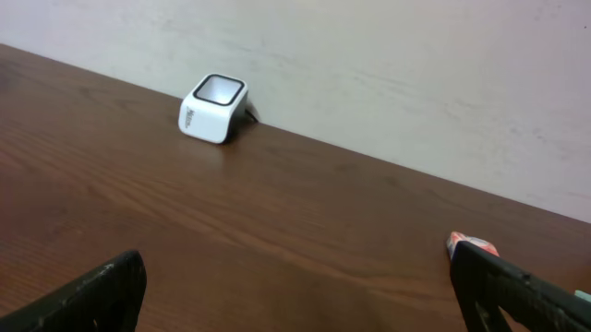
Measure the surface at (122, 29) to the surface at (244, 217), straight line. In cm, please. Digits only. 52.0
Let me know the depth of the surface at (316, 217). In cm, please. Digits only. 39.3
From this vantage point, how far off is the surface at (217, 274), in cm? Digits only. 28.6
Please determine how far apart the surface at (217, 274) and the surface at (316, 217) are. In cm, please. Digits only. 15.3
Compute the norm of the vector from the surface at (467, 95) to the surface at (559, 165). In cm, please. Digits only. 20.4
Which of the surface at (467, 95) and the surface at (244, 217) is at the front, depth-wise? surface at (244, 217)
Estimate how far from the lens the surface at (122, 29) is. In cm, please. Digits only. 61.6
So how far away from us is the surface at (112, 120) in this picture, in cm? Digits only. 49.4
